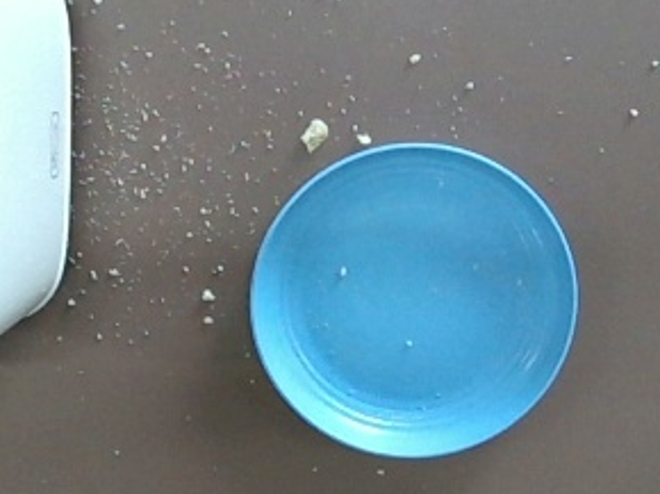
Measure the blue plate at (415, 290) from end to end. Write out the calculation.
Physical size: about 19.6 cm
Edges: (269, 373), (558, 228)
Size in the image = sqrt((558 - 269)^2 + (373 - 228)^2) = 323 px
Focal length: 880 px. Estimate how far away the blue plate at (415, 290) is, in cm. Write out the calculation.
Distance = focal length * physical size / size in the image = 880 * 19.6 / 323 = 53.4 cm
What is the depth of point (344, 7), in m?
0.523
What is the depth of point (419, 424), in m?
0.562
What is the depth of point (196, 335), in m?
0.568
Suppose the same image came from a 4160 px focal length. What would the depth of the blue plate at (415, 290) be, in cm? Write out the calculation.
Distance = focal length * physical size / size in the image = 4160 * 19.6 / 323 = 252.4 cm
